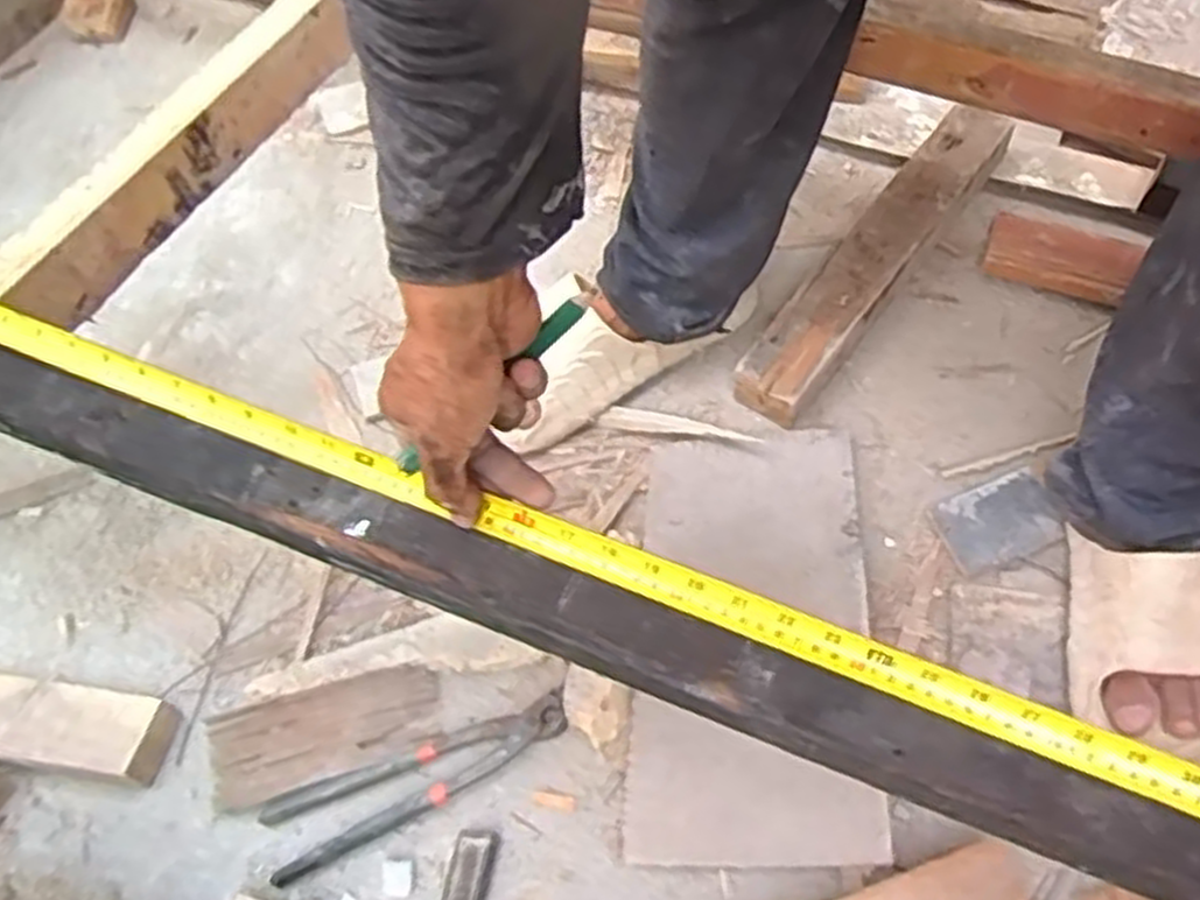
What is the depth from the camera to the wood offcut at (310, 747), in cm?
70.2
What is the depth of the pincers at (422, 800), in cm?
67.8
